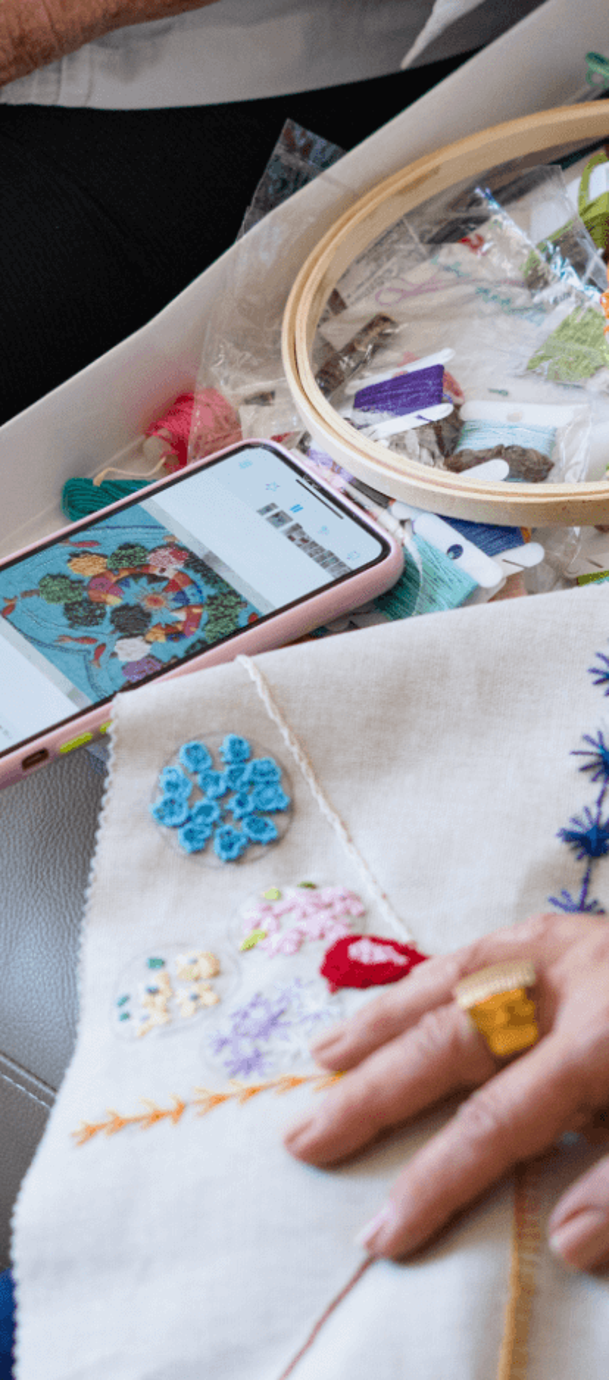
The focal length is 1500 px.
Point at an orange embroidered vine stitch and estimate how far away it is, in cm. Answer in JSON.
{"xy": [196, 1105], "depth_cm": 39.5}
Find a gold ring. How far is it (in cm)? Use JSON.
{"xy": [502, 1005], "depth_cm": 37.2}
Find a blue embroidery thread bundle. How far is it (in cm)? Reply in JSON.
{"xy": [221, 799], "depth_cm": 44.9}
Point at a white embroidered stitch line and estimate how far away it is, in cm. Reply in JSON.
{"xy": [324, 798], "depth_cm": 44.9}
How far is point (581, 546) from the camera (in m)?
0.55
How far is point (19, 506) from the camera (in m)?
0.58
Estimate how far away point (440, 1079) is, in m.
0.37
